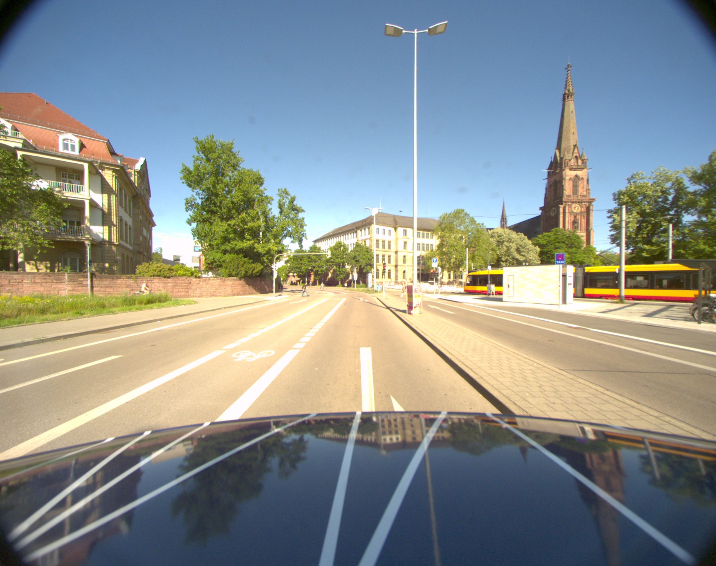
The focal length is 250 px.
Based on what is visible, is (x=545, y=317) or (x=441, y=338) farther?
(x=545, y=317)

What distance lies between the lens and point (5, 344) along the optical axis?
7.35 meters

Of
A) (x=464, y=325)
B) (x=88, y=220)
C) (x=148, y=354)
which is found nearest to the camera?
(x=148, y=354)

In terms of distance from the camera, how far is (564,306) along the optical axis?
55.8ft

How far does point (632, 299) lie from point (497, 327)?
22.9 metres

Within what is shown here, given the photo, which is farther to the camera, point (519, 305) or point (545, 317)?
point (519, 305)

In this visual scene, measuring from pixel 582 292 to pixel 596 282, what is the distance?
234 cm

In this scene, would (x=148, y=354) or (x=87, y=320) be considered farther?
(x=87, y=320)

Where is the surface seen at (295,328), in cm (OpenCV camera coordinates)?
(-240, 176, 974)

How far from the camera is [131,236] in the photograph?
38.6m

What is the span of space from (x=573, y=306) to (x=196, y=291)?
109ft

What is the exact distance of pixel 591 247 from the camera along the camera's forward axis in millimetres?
78654

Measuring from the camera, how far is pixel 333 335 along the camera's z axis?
26.7 feet

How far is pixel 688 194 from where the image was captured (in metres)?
41.1

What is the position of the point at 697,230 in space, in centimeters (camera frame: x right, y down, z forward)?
(5288, -824, 3905)

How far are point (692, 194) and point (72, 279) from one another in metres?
80.0

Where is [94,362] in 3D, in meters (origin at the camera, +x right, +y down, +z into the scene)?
(-6.11, 1.84, 5.88)

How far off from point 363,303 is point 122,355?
1478 cm

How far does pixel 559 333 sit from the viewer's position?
328 inches

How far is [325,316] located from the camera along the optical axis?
13.2m

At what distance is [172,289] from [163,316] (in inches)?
551

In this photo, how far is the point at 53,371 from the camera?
530 centimetres

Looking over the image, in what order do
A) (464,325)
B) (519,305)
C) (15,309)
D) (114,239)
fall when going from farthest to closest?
(114,239)
(519,305)
(15,309)
(464,325)
